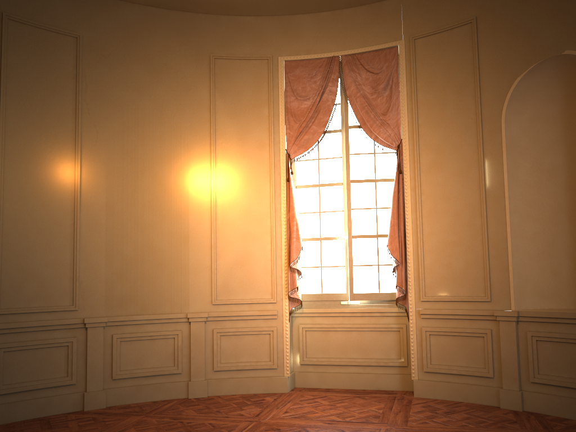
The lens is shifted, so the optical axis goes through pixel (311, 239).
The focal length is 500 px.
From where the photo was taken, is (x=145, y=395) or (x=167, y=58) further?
(x=167, y=58)

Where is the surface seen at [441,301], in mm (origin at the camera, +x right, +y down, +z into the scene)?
(1316, 631, 5019)

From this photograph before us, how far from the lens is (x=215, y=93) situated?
18.5 ft

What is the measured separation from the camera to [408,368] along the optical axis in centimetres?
539

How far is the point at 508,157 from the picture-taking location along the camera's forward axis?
4.73 metres

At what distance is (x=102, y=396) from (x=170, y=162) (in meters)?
2.50

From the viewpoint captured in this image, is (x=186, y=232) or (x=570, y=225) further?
(x=186, y=232)

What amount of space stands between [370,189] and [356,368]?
1.99 meters

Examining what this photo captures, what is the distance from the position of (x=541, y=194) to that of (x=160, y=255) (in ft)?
12.8

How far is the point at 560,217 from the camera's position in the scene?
4.73 m

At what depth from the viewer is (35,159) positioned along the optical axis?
4790mm

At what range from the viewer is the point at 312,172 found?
19.1ft

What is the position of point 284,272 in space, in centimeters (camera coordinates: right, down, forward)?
(-29, 37, 552)

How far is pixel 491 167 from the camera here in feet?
15.7

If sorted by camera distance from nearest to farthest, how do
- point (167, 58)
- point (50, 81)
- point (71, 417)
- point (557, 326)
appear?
point (557, 326) → point (71, 417) → point (50, 81) → point (167, 58)

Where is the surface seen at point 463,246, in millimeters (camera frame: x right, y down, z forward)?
(1504, 75, 4931)

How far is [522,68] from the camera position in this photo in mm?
4628

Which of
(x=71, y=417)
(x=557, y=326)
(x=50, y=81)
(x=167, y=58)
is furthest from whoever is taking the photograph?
(x=167, y=58)

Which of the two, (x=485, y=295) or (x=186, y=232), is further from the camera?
(x=186, y=232)

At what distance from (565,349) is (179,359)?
3.72m

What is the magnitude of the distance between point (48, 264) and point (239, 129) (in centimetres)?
242

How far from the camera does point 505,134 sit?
4.72m

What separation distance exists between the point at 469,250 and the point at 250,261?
2.32 m
